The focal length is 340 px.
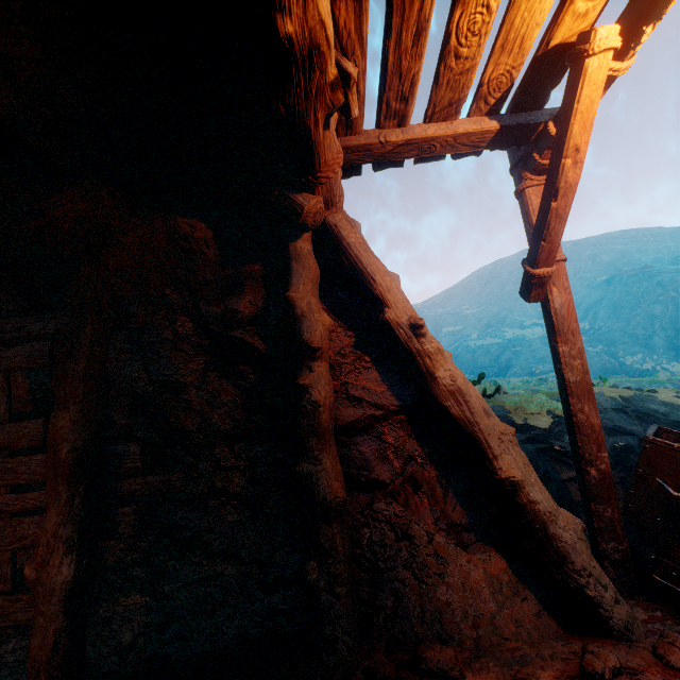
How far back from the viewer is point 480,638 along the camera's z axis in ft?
8.27

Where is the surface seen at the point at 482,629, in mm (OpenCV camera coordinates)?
(1075, 2177, 2557)

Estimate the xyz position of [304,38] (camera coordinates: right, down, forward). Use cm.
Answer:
(-20, -172, 194)

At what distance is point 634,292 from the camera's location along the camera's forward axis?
1953 inches

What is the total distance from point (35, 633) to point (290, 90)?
4.08 meters

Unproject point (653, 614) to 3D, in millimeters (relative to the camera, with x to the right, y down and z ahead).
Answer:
(2574, 2251, 2787)

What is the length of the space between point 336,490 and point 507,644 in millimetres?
1633

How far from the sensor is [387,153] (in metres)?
3.37

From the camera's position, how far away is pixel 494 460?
9.35 ft

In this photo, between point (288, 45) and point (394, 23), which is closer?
point (288, 45)

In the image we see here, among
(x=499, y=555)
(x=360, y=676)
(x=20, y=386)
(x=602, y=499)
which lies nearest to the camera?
(x=360, y=676)

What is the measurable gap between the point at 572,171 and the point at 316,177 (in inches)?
85.0

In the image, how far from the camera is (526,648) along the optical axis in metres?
2.44

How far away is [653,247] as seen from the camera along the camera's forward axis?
6725 centimetres

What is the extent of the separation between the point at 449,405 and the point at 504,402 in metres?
3.87

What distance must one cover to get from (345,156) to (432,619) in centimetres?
411

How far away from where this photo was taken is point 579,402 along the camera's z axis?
3.30 m

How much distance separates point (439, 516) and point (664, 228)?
99.0m

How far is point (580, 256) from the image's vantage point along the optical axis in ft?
241

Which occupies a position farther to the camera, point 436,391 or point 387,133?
point 387,133

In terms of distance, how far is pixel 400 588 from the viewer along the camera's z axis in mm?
2812

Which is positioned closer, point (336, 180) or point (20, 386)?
point (336, 180)

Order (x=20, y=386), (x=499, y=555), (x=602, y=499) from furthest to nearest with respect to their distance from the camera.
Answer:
1. (x=20, y=386)
2. (x=602, y=499)
3. (x=499, y=555)
